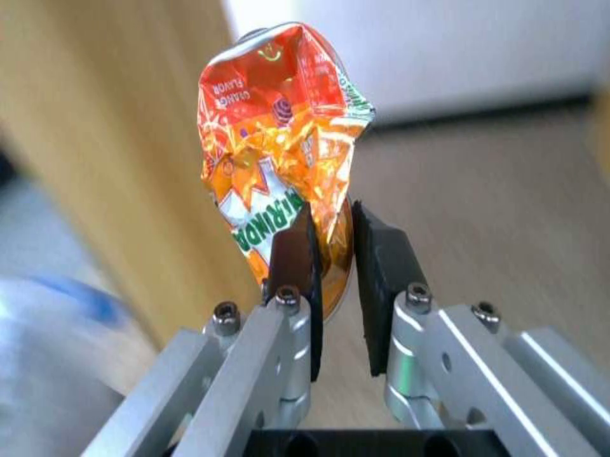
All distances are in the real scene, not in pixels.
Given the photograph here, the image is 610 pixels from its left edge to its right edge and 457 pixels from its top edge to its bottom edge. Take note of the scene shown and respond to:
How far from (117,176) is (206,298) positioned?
154 millimetres

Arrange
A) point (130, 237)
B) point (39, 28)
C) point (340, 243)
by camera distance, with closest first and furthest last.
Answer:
point (340, 243) < point (39, 28) < point (130, 237)

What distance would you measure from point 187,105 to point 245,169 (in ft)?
0.900

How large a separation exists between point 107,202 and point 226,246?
6.16 inches

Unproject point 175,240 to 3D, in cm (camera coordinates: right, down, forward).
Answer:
(-14.8, 1.0, 34.7)

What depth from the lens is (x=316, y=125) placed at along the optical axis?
123 millimetres

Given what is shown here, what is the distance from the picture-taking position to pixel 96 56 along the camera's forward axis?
0.270 metres

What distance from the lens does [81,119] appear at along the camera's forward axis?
26.4 centimetres

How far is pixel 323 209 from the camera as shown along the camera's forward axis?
0.121m

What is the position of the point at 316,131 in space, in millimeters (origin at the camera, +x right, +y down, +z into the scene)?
(4, -29, 123)

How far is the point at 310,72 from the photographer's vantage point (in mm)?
127

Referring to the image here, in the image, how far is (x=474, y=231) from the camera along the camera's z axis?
671mm

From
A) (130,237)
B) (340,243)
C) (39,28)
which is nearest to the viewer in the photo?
(340,243)

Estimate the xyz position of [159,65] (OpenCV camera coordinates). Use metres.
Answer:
(-0.159, -0.132, 0.328)

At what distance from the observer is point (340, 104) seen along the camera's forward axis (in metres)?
0.125

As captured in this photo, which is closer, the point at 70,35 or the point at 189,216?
the point at 70,35

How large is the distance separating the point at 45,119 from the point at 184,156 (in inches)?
5.07

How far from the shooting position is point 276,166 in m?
0.126

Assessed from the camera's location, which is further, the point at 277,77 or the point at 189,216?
the point at 189,216

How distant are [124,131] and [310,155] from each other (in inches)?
9.76

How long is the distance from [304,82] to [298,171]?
0.092ft

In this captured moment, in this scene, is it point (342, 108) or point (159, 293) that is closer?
point (342, 108)

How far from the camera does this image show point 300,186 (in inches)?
4.93
